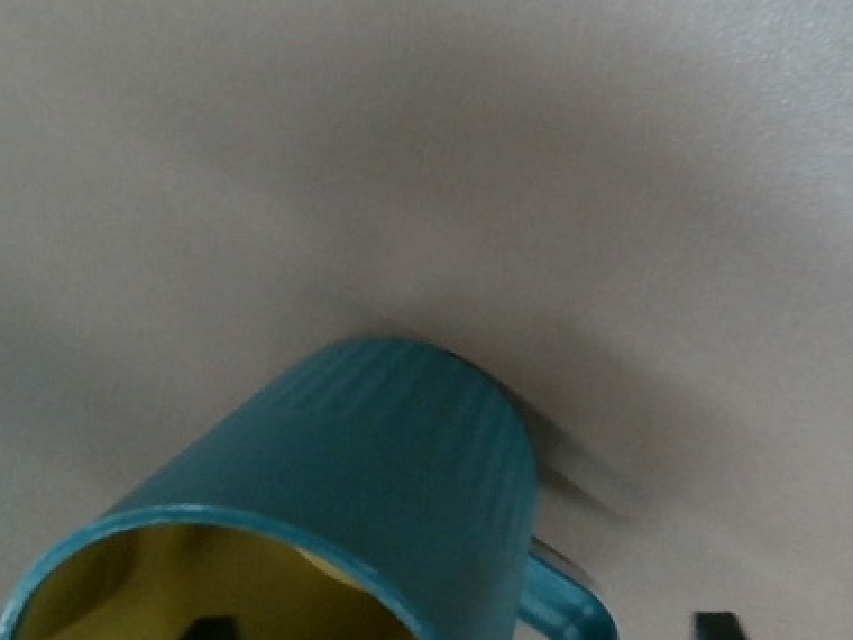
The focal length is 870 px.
Prompt: In the image, which direction should the cup seen at column 351, row 515 be nudged to increase its distance from the handle seen at column 560, row 609, right or left?
Response: left

Prompt: After a horizontal flip of the image, would the cup seen at column 351, row 515 sit on the left side of the handle seen at column 560, row 609?
Response: no

